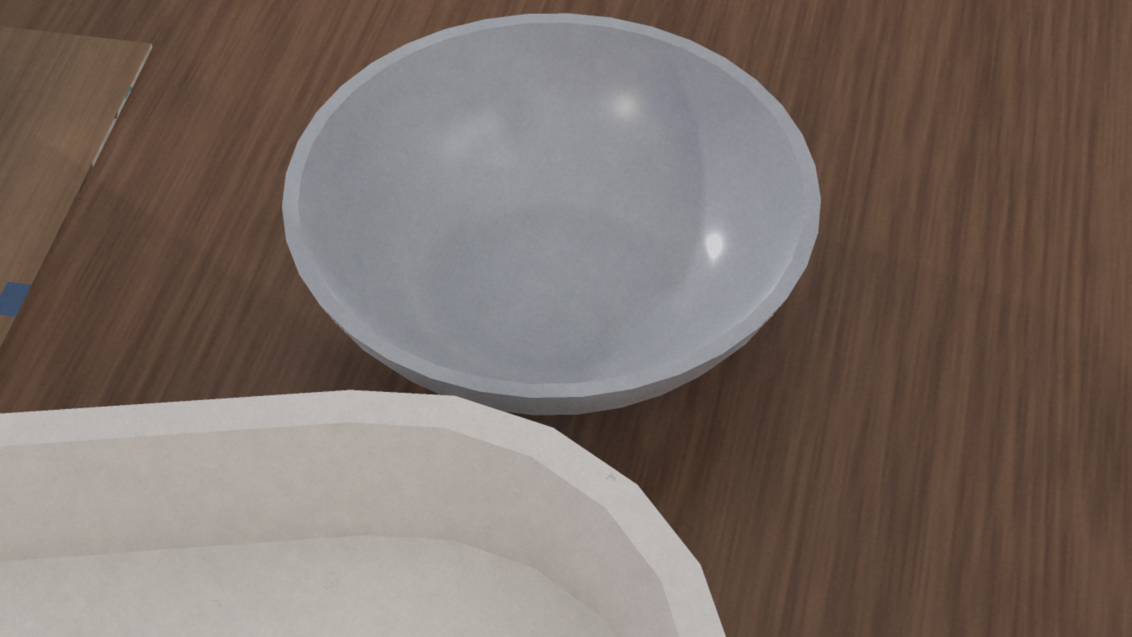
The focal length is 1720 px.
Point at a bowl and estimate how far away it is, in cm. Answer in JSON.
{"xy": [551, 211], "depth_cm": 35.9}
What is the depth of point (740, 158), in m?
0.348
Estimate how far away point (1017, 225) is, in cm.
36.2
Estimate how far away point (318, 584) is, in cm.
30.0
